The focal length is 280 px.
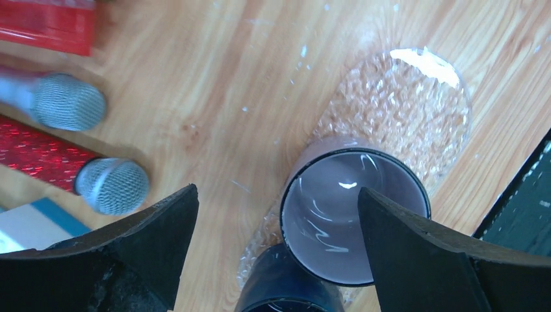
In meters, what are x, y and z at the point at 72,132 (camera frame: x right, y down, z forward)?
(-0.201, -0.025, 0.268)

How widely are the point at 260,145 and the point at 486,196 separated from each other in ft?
0.675

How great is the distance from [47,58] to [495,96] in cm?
39.4

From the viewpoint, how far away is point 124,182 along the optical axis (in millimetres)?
232

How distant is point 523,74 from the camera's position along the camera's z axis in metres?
0.224

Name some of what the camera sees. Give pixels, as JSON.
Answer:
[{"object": "pale lilac mug", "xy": [355, 218]}]

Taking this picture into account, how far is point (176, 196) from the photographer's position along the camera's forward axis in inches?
4.76

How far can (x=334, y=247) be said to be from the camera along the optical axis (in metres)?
0.213

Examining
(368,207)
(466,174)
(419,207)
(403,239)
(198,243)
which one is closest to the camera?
(403,239)

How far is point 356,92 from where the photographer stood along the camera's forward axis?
0.778 feet

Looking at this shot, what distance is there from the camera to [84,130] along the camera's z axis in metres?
0.240

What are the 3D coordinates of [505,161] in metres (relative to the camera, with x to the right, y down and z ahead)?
(0.193, 0.003, 0.239)

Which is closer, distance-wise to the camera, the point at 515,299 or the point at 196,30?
the point at 515,299

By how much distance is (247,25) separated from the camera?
0.769 ft

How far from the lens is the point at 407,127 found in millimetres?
239

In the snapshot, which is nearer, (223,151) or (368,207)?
(368,207)

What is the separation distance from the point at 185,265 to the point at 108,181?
12.0 cm

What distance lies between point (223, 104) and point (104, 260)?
196mm
